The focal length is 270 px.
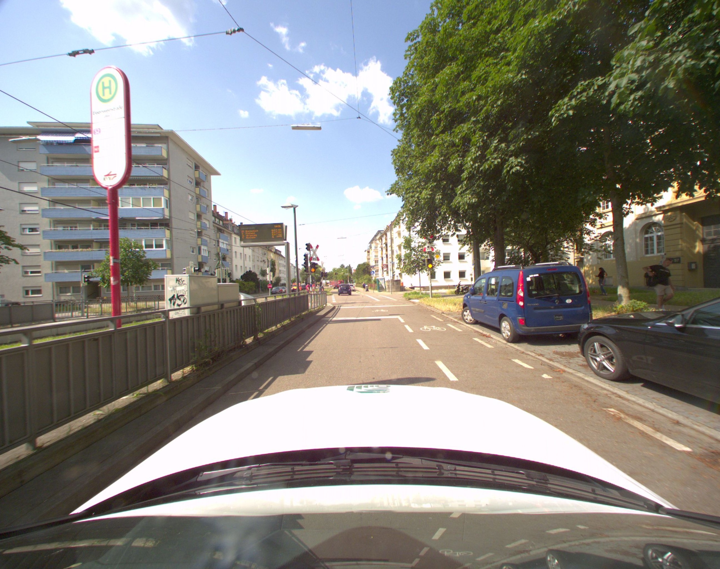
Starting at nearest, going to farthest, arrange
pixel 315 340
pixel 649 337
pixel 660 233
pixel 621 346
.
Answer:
pixel 649 337
pixel 621 346
pixel 315 340
pixel 660 233

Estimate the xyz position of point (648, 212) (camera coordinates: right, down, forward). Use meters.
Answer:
(19.92, -4.91, 18.92)

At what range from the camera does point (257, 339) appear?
6195 millimetres

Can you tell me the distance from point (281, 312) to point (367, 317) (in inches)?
170

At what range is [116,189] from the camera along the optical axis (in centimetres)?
315

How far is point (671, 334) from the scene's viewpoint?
316 cm

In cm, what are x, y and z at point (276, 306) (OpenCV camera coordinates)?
(-259, 68, 789)

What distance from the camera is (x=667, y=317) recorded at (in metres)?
3.09

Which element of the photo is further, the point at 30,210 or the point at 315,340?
the point at 30,210

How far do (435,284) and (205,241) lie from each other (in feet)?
125

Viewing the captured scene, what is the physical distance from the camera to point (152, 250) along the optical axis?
3557 centimetres

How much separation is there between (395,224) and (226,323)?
1515cm

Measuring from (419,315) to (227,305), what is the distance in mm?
8280

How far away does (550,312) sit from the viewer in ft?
19.6

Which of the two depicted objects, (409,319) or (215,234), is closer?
(409,319)

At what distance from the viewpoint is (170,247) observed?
37008mm

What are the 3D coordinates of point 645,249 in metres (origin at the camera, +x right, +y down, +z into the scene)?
(20.41, -2.39, 19.59)

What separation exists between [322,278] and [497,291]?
102 ft

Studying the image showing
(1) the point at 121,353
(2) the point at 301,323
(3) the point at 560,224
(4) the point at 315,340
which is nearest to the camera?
(1) the point at 121,353

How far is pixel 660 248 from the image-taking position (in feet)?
62.1

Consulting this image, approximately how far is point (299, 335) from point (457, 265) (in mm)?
37646

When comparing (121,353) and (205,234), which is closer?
(121,353)

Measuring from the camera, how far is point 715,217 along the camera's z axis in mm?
15632
